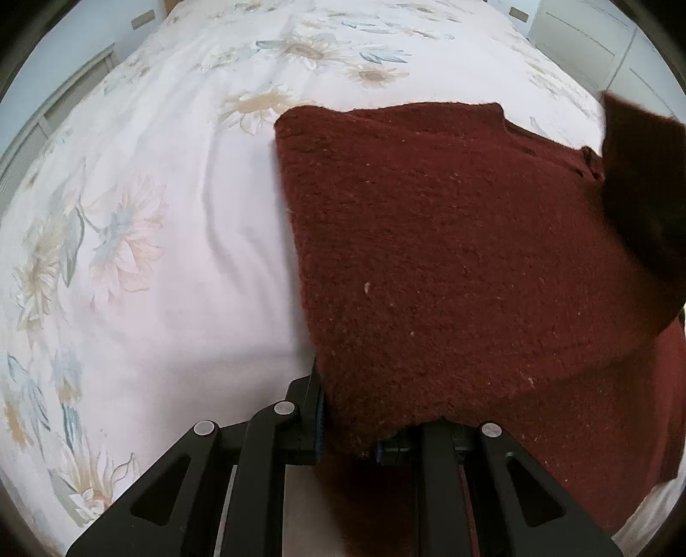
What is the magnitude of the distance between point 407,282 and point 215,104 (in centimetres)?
20.7

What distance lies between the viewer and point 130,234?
0.115m

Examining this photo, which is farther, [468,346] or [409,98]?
[409,98]

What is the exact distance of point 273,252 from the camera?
11.4 centimetres

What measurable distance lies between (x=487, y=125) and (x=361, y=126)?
88 millimetres

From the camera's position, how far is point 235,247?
0.114 metres

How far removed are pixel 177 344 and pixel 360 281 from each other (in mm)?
85

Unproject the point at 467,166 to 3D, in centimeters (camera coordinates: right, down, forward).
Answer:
(6.1, -6.2, 11.2)

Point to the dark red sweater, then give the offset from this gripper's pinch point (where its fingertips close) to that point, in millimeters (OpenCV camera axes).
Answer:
[450, 256], offset (40, -47, -37)

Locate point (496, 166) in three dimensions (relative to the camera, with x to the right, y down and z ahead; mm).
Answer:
(81, -66, 114)

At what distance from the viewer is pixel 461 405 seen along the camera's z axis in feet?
0.238

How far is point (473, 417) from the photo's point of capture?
0.236 feet

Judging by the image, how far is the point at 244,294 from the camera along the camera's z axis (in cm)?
10.8

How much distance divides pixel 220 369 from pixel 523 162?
0.637 ft

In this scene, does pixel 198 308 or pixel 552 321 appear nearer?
pixel 552 321

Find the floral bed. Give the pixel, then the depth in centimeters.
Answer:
(171,256), 11.1 centimeters

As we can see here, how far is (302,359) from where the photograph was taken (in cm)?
10.0

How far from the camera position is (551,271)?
9.3cm
